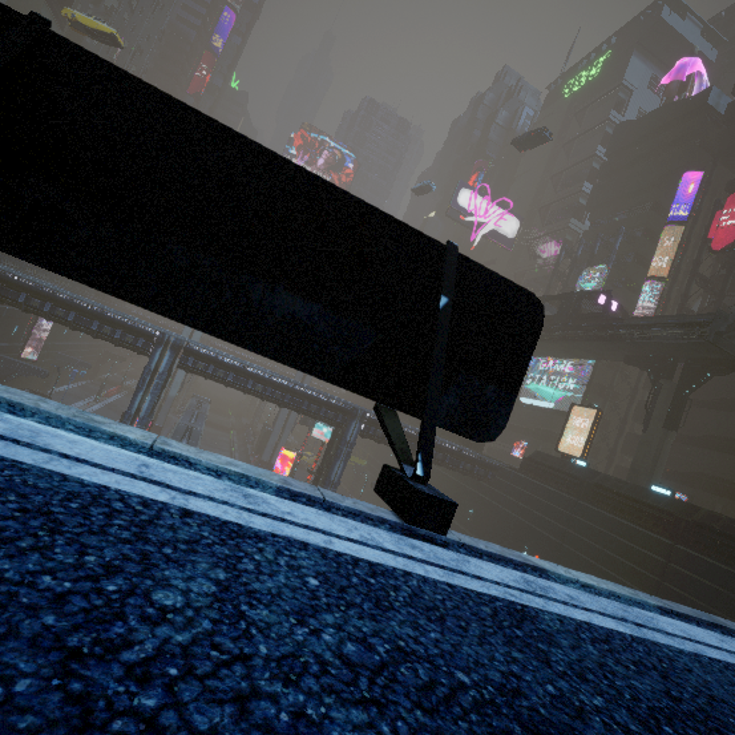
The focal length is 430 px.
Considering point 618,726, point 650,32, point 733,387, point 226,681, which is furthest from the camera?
point 650,32

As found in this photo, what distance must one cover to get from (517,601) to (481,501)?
3460 centimetres

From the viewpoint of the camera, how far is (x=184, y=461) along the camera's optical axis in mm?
2767

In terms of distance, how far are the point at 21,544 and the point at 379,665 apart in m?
1.21

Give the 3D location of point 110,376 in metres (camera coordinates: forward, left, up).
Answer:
(71.00, 44.18, -1.57)

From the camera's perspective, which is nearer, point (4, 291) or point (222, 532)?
point (222, 532)

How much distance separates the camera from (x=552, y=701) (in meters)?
1.70

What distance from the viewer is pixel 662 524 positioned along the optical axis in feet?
75.2

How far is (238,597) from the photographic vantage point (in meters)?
1.49

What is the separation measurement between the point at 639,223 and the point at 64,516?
2249 inches

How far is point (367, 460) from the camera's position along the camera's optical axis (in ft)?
191

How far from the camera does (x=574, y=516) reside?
27.1m

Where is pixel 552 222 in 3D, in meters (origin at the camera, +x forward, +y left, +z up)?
(68.77, -29.19, 23.10)

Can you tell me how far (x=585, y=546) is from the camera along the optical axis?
25719 mm

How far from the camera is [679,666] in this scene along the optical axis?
2755 mm

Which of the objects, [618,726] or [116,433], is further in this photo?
[116,433]

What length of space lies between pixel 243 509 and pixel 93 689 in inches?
55.0

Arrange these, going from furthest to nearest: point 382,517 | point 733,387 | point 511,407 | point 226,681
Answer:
point 733,387, point 511,407, point 382,517, point 226,681

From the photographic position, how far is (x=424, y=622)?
190cm

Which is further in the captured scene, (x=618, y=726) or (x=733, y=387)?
(x=733, y=387)

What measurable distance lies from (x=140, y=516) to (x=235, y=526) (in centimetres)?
46

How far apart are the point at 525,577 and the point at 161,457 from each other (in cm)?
283

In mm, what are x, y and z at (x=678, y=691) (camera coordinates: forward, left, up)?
(2335, -1618, -1694)
